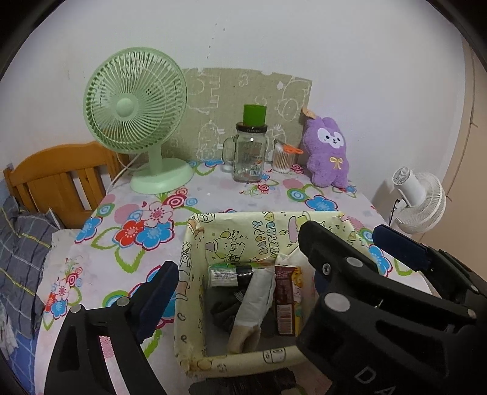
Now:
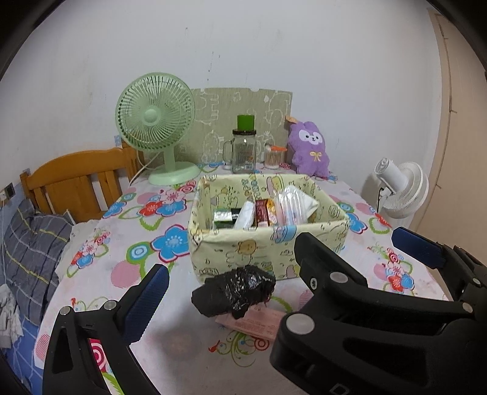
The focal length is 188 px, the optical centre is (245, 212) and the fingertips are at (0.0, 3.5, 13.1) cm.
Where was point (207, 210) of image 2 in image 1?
[201, 263]
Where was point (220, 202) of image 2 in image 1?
[219, 248]
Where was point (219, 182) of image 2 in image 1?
[219, 224]
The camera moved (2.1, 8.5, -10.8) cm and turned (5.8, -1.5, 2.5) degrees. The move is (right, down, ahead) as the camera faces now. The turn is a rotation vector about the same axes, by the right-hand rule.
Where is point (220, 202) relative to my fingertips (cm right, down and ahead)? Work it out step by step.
In image 1: (219, 248)
Lens distortion: small
With the camera's turn undone = (219, 248) rotated by (-5.8, 1.5, -2.5) degrees = (225, 269)
Disparity in y = 269 - 202 = 67 px
Pixels from centre = 269 - 212 = 57 px
Depth = (focal length × move down - pixels from centre × move ahead) / disparity = (188 × 8.5 - 57 × (-10.8)) / 67 = (1598 - (-615.6)) / 67 = 2213.6 / 67 = 33.0 cm
Right of the camera = (x - centre x) × depth / focal length = (220 - 245) × 33.0 / 188 = -4.4 cm
Down from the camera = (y - centre y) × depth / focal length = (202 - 212) × 33.0 / 188 = -1.8 cm
Offset = (right, down, depth) - fingertips = (-4.4, -1.8, 33.0) - (0.0, 3.5, 13.1) = (-4.4, -5.3, 19.9) cm
Is that point where the fingertips would close? no
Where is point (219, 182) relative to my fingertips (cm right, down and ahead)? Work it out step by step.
In image 1: (219, 224)
Lens distortion: small
With the camera's turn undone = (219, 224) rotated by (-5.8, 1.5, -2.5) degrees = (225, 244)
Disparity in y = 244 - 182 = 62 px
Pixels from centre = 244 - 212 = 32 px
Depth = (focal length × move down - pixels from centre × move ahead) / disparity = (188 × 8.5 - 32 × (-10.8)) / 62 = (1598 - (-345.6)) / 62 = 1943.6 / 62 = 31.3 cm
Right of the camera = (x - centre x) × depth / focal length = (219 - 245) × 31.3 / 188 = -4.3 cm
Down from the camera = (y - centre y) × depth / focal length = (182 - 212) × 31.3 / 188 = -5.0 cm
Offset = (right, down, depth) - fingertips = (-4.3, -5.0, 31.3) - (0.0, 3.5, 13.1) = (-4.3, -8.5, 18.2) cm
Is that point where the fingertips would close? no
